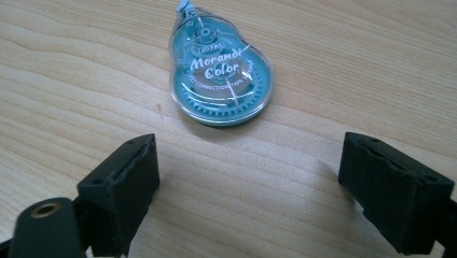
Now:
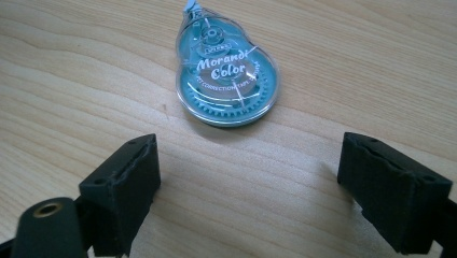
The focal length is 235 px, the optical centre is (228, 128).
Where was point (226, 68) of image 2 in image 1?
[220, 67]
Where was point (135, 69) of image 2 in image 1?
[128, 69]
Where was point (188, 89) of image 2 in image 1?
[182, 89]
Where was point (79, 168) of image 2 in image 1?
[73, 170]
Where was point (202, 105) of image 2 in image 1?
[196, 105]
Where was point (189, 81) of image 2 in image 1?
[183, 80]
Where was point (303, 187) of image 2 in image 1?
[298, 185]
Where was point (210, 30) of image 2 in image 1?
[204, 29]
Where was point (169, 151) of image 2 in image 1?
[164, 151]
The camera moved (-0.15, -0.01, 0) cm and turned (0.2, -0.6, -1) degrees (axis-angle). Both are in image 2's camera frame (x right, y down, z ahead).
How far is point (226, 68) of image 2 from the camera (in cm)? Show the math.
Match in image 1: (220, 67)
Lens distortion: small
Without the rotation = (220, 67) rotated by (-0.2, 0.6, 1) degrees = (224, 68)
Parallax in x = 224 - 226 = -2 px, too small to triangulate
Estimated depth ~ 11.2 cm
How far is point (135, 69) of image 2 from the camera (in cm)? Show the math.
Match in image 1: (128, 69)
Lens distortion: small
Without the rotation = (128, 69) rotated by (-0.2, 0.6, 1) degrees = (132, 68)
Parallax in x = 132 - 135 = -3 px, too small to triangulate
Estimated depth ~ 13.5 cm
